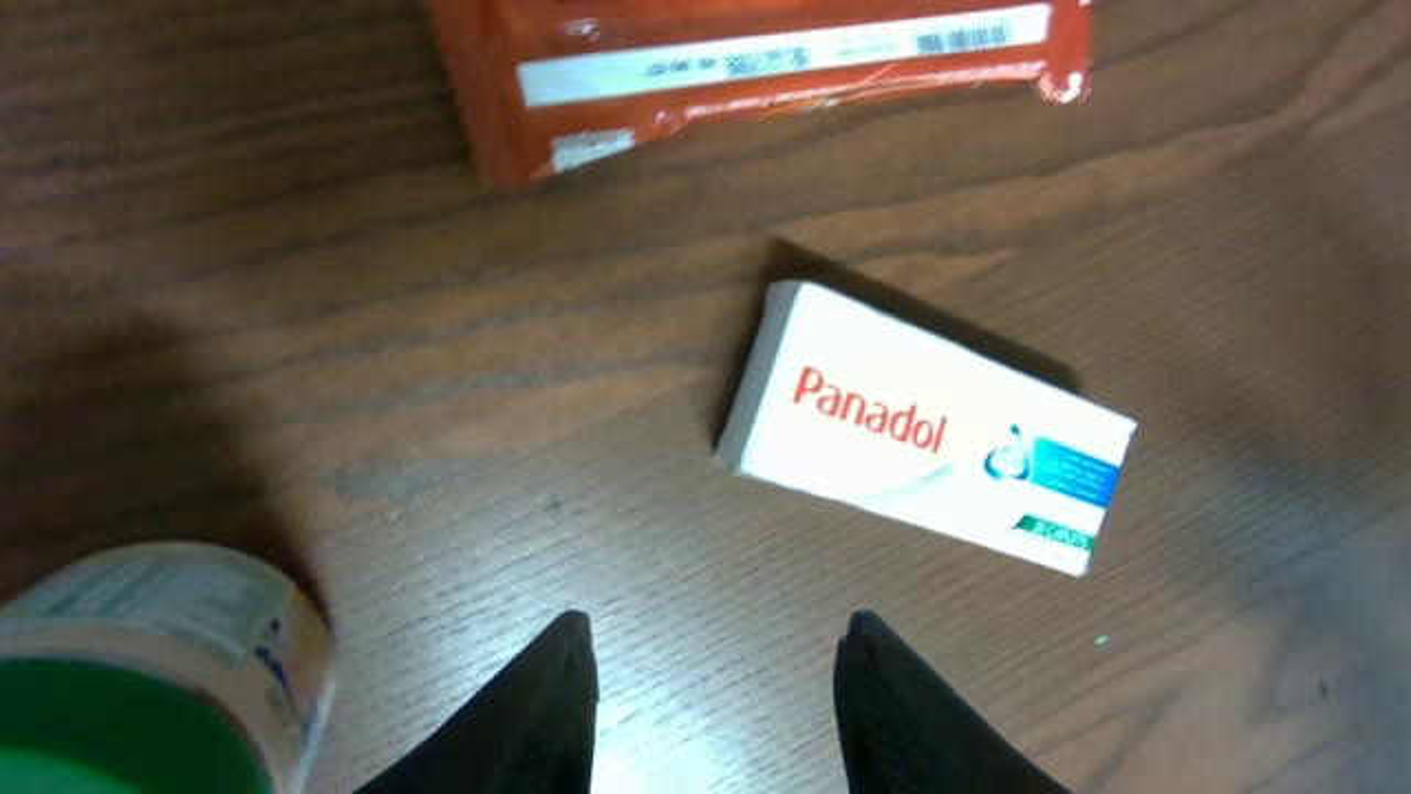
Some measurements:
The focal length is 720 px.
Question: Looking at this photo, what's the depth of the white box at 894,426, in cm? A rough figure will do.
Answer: 19 centimeters

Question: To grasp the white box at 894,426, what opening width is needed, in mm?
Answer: 50 millimeters

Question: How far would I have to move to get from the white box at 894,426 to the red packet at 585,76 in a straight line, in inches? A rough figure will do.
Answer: 4 inches

